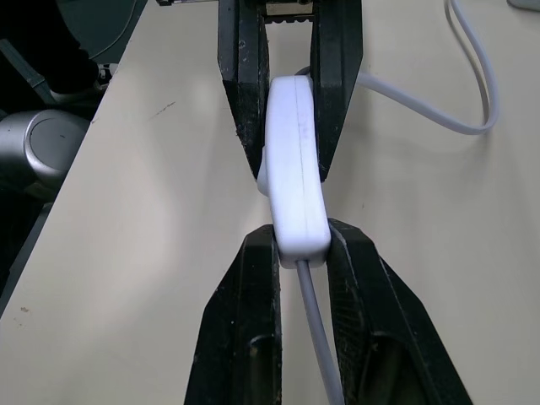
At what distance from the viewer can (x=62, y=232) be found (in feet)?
0.590

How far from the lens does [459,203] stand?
183 mm

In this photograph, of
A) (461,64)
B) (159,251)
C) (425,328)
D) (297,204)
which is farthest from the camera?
(461,64)

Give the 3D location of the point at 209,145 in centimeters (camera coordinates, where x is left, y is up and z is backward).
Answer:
(3.3, 3.4, -19.9)

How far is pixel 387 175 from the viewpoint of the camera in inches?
7.46

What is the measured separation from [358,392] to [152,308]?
0.403 ft

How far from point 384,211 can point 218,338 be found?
142 mm

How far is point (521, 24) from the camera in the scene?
0.239 m

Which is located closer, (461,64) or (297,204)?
(297,204)

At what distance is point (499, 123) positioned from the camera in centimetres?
20.3

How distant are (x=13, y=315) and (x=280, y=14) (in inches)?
7.30

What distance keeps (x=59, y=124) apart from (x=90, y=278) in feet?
0.732

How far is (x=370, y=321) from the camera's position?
60 mm

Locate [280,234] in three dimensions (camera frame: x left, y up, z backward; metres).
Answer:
(-0.004, -0.008, -0.084)

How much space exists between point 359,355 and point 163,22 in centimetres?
25.8

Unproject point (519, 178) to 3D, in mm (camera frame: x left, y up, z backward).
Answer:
(-146, 14, -189)

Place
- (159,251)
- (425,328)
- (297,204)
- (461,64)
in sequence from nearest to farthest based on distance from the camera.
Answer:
(425,328) → (297,204) → (159,251) → (461,64)

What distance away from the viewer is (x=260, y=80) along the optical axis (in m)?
0.106

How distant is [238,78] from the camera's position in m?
0.105

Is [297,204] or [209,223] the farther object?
[209,223]

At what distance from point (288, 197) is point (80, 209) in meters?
0.147

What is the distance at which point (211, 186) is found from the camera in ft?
0.618
